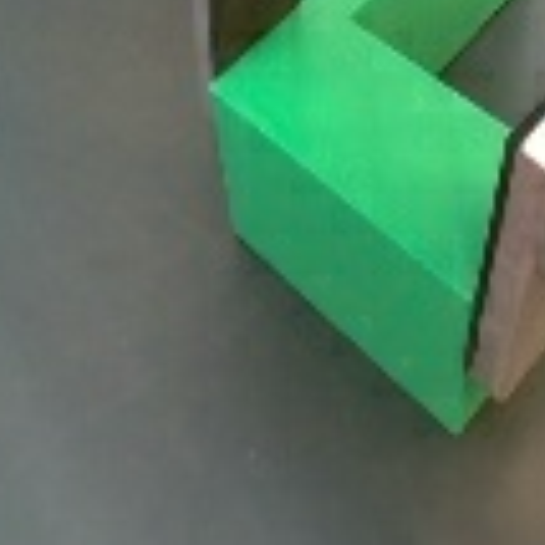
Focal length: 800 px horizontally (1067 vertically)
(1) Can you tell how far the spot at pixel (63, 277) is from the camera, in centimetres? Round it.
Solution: It's roughly 17 centimetres from the lens.
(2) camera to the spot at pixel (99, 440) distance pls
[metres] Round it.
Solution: 0.15 metres, roughly.
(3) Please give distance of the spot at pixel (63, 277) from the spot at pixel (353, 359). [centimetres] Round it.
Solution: Approximately 6 centimetres.
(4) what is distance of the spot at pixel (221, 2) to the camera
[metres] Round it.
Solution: Estimated at 0.16 metres.
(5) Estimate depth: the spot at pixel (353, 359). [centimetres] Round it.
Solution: 15 centimetres.
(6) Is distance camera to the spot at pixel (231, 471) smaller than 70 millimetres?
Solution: No
